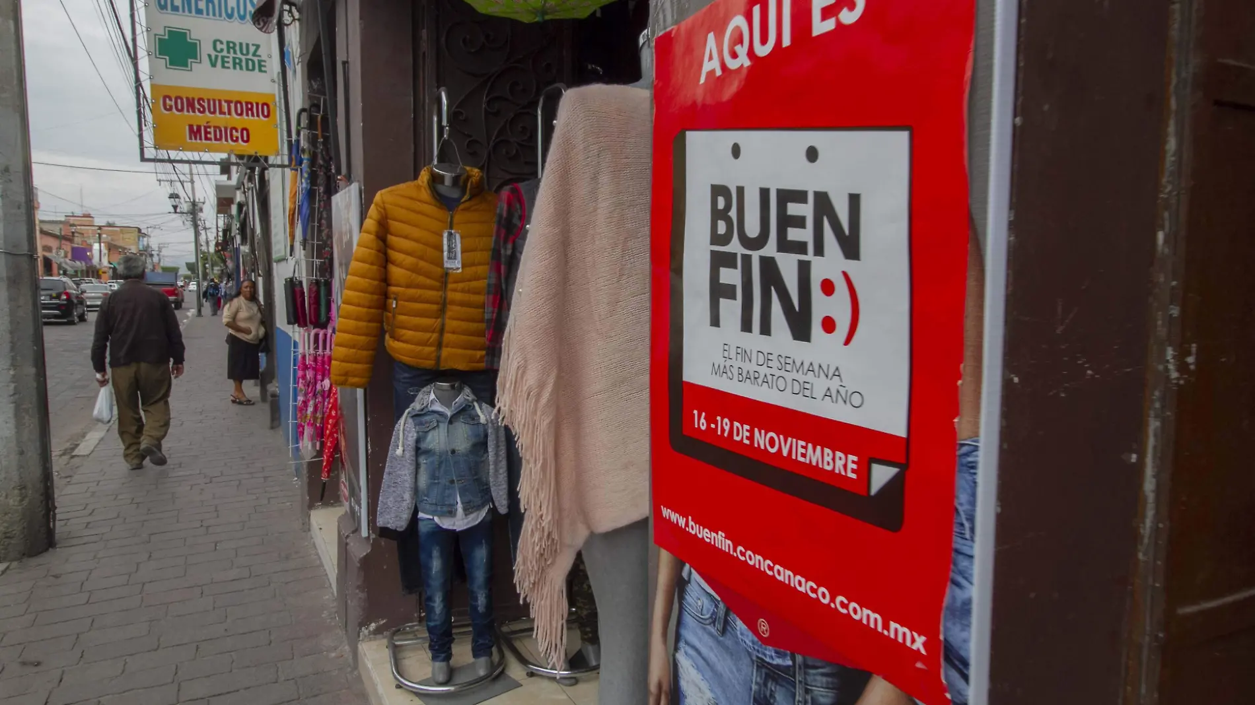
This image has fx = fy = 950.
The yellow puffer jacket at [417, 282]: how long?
0.70 metres
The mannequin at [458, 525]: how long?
0.88 metres
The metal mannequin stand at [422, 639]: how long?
0.39 metres
